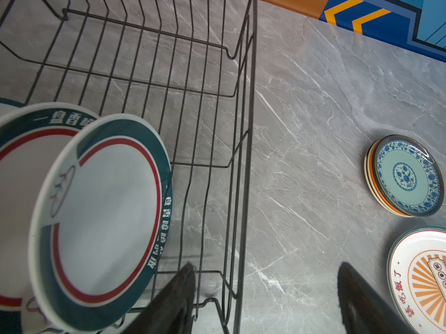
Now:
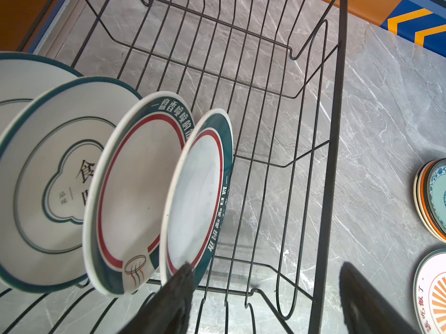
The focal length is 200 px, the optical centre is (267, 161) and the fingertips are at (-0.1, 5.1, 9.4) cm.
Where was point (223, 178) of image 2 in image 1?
[162, 189]
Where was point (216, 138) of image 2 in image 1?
[138, 147]
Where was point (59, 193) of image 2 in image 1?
out of view
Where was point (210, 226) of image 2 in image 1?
[150, 241]
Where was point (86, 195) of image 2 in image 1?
out of view
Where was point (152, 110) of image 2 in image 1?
[38, 124]
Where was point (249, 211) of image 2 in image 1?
[197, 219]
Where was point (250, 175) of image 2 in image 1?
[193, 180]
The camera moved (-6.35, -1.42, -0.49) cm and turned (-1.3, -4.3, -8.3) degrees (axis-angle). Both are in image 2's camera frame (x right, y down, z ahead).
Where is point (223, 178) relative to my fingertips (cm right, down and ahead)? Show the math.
Same point in image 1: (162, 189)
Lens distortion: small
With the camera's turn undone = (162, 189) rotated by (1.3, 4.3, 8.3) degrees = (178, 170)
Parallax in x = 178 - 223 = -45 px
Pixels from centre = 178 - 267 = -89 px
Depth = (focal length * move right - pixels from centre * move ahead) / parallax = (200 * (-6.35) - (-89) * (-0.49)) / (-45) = (-1270 - 43.61) / (-45) = -1313.61 / (-45) = 29.2 cm
Right of the camera = (x - centre x) * depth / focal length = (223 - 267) * 29.2 / 200 = -6.4 cm
Down from the camera = (y - centre y) * depth / focal length = (178 - 161) * 29.2 / 200 = 2.5 cm
From the fingertips = (right, down, depth) - fingertips = (-6.4, 2.5, 29.2) - (-0.1, 5.1, 9.4) = (-6.3, -2.6, 19.8) cm
If I closed now, would that point be between the fingertips? no
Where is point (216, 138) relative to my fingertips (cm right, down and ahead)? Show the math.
Same point in image 1: (138, 147)
Lens distortion: small
With the camera's turn undone = (138, 147) rotated by (1.3, 4.3, 8.3) degrees = (161, 126)
Parallax in x = 161 - 216 = -55 px
Pixels from centre = 161 - 267 = -106 px
Depth = (focal length * move right - pixels from centre * move ahead) / parallax = (200 * (-6.35) - (-106) * (-0.49)) / (-55) = (-1270 - 51.94) / (-55) = -1321.94 / (-55) = 24.0 cm
Right of the camera ~ -6.1 cm
Down from the camera ~ -2.6 cm
From the fingertips = (right, down, depth) - fingertips = (-6.1, -2.6, 24.0) - (-0.1, 5.1, 9.4) = (-6.0, -7.7, 14.6) cm
If I closed now, would that point be between the fingertips? no
